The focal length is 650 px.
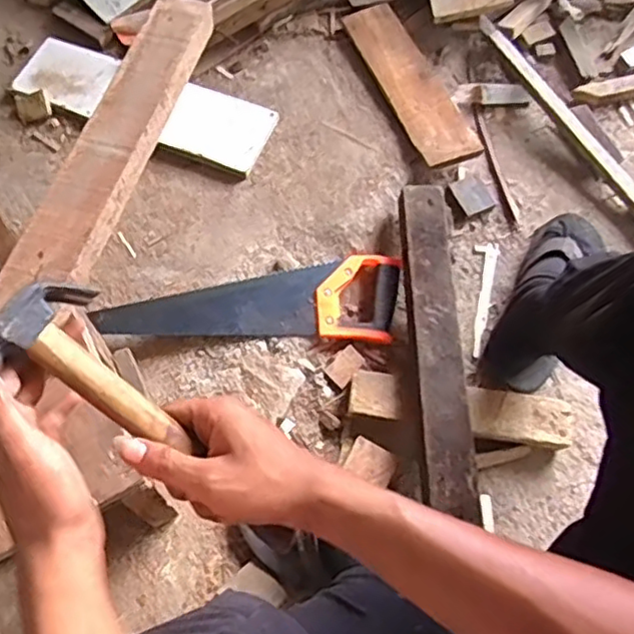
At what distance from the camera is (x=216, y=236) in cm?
88.7

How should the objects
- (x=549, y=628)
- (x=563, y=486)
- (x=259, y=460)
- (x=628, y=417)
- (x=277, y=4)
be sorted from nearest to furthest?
1. (x=549, y=628)
2. (x=259, y=460)
3. (x=628, y=417)
4. (x=563, y=486)
5. (x=277, y=4)

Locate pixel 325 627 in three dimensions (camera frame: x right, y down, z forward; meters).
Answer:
(0.005, 0.272, 0.587)

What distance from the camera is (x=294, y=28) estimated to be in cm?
105.9

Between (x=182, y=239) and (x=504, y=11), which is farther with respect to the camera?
(x=504, y=11)

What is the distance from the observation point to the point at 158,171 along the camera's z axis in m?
0.928

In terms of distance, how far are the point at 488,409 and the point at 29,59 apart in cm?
84.6

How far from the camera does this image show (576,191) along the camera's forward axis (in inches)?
39.11

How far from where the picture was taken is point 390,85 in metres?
0.987

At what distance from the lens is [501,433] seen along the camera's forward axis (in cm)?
80.2

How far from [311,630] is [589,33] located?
3.321 ft

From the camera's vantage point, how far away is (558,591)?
368 millimetres

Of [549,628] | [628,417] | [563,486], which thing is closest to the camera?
[549,628]

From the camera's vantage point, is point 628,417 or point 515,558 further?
point 628,417

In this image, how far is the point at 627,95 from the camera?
104.9cm

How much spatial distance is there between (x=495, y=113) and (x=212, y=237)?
0.498 meters

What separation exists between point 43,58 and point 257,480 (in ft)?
2.809

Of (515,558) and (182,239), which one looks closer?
(515,558)

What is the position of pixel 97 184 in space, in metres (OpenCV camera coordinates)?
(-0.216, -0.131, 0.618)

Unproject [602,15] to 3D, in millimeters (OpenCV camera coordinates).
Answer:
(475, -507, 1107)

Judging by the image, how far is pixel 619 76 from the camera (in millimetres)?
1052

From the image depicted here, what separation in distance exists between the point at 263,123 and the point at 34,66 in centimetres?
37.6

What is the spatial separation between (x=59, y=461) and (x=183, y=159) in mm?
662
